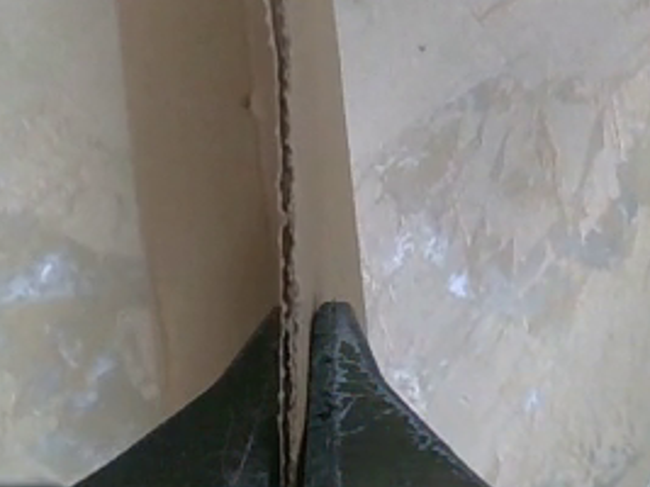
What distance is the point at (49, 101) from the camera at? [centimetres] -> 29.0
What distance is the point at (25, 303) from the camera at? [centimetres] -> 28.8
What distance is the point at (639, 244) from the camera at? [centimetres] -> 38.4
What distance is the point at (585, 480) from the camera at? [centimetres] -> 37.4
